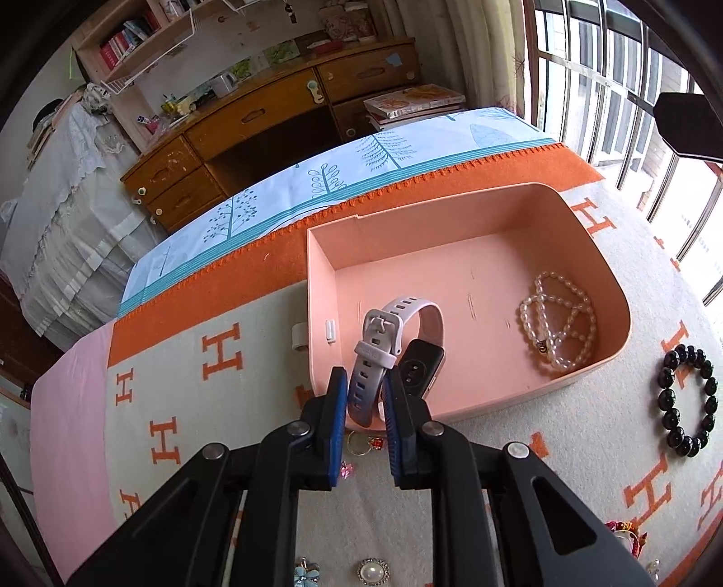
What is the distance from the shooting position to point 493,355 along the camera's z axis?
0.152 m

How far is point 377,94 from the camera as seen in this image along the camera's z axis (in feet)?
2.394

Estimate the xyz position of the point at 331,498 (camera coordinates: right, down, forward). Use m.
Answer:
(-0.017, 0.115, 0.137)

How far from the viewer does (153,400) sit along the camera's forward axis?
8.19 inches

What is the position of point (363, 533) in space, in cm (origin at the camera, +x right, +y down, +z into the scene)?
(0.2, 13.2, 12.1)

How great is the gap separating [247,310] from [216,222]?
177 millimetres

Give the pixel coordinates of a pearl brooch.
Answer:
[373, 572]

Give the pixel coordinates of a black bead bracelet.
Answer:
[687, 400]

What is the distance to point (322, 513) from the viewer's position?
0.133m

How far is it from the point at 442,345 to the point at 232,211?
312 millimetres

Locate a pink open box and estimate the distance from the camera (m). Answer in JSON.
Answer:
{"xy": [583, 235], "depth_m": 0.123}

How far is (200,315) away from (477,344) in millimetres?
242

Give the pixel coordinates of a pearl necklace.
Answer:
(558, 319)

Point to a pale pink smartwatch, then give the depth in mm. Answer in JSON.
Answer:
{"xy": [384, 343], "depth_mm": 115}

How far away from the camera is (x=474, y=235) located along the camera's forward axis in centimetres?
19.2

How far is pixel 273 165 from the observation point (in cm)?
113.8

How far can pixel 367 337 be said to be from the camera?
11.9cm

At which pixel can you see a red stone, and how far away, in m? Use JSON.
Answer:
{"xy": [362, 445], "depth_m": 0.148}

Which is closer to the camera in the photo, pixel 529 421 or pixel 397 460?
pixel 397 460

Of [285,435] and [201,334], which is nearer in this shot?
[285,435]

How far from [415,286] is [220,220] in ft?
0.920

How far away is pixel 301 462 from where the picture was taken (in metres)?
0.068

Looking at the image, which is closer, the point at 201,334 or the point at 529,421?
the point at 529,421
